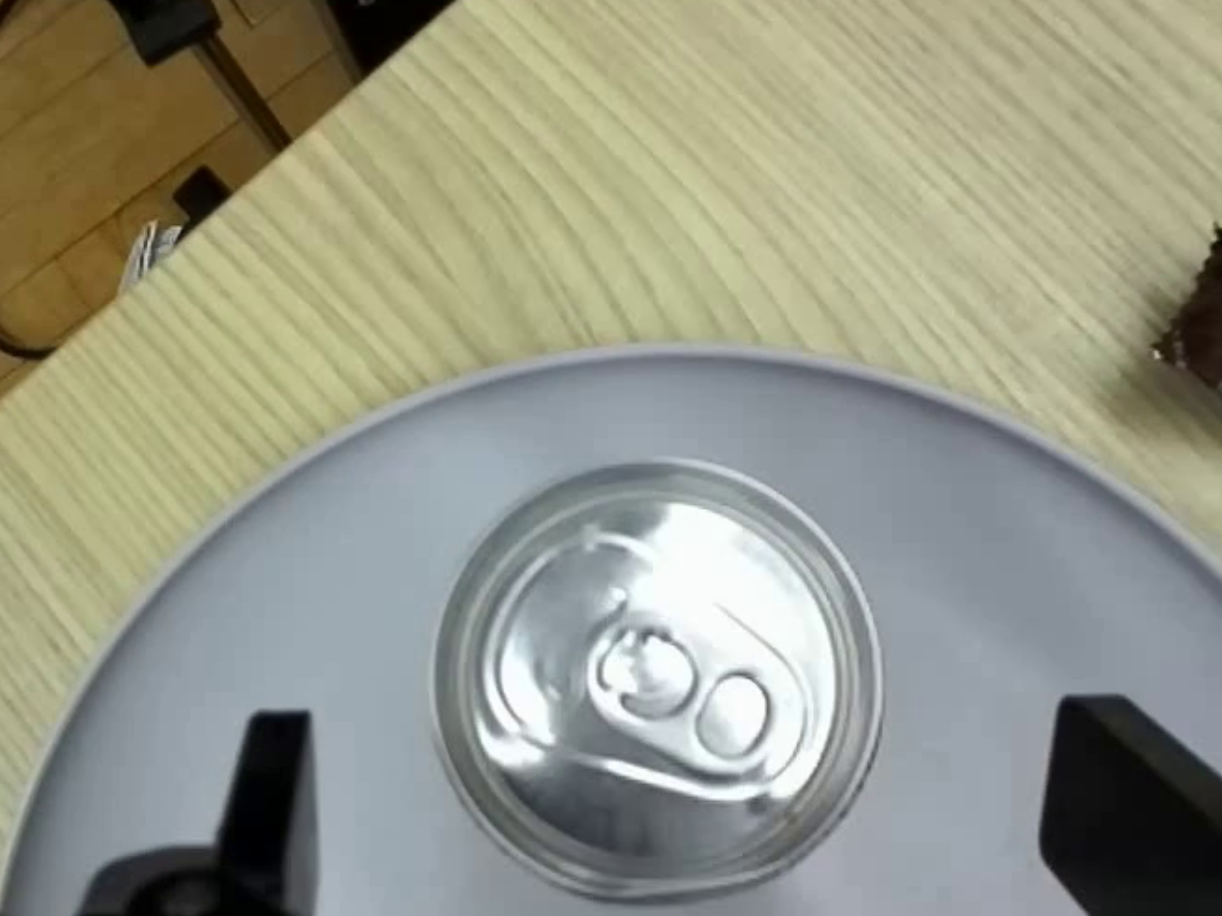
<question>Where along the depth axis is the silver can lid @ [659, 638], counting from the camera?</question>
<answer>26.9 cm.</answer>
<question>I'd like to know the width of the silver can lid @ [659, 638].</question>
<answer>8.6 cm.</answer>
